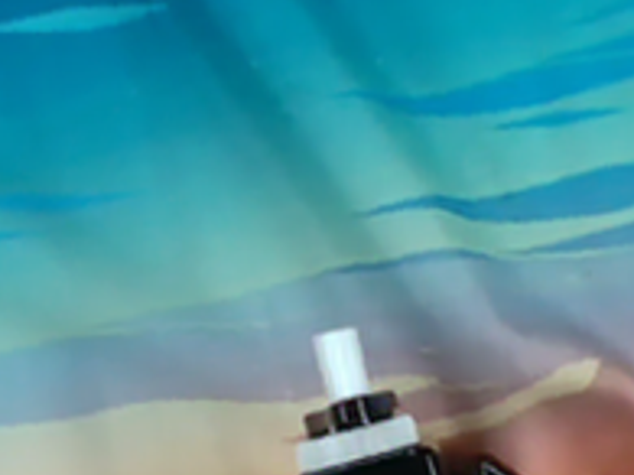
1. What is the depth value of the spot at pixel (177, 154) (cm)?
~45.3cm.
2. Looking at this photo, what's the depth of the spot at pixel (24, 421) (cm)?
~45.2cm.
3. Guess how far the spot at pixel (547, 405) is from the lens. [cm]
~43.7cm.
4. is the camera less than 95cm away from the spot at pixel (99, 359)
Yes or no?
Yes.
5. Looking at this photo, what's the depth of the spot at pixel (440, 1) (cm)?
~45.1cm.
6. Along the viewing direction, how far away is the spot at pixel (528, 144) (cm)?
~44.6cm.
7. Say how far the spot at pixel (440, 1) is from the spot at pixel (24, 421). [cm]
~18.0cm.
